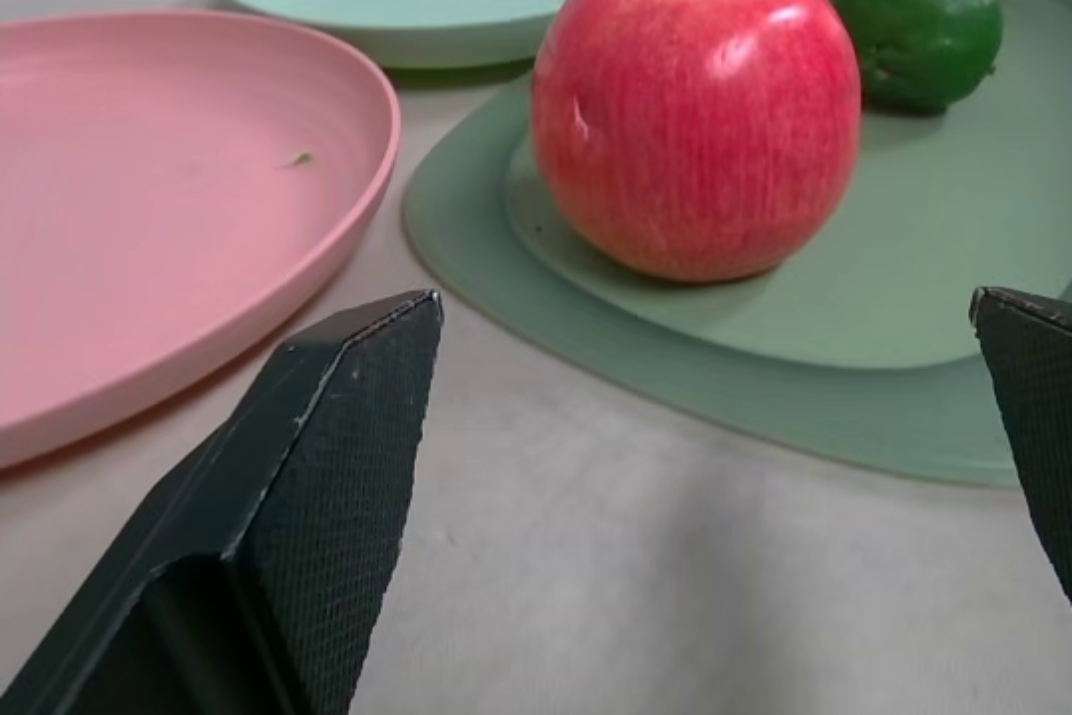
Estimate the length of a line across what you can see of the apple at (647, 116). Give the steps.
True size ≈ 7.3 cm
Opposite edges: (531, 116), (859, 116)
Size in pixels = 859 - 531 = 328 px
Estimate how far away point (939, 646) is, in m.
0.128
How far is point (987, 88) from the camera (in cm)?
27.5
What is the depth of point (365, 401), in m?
0.078
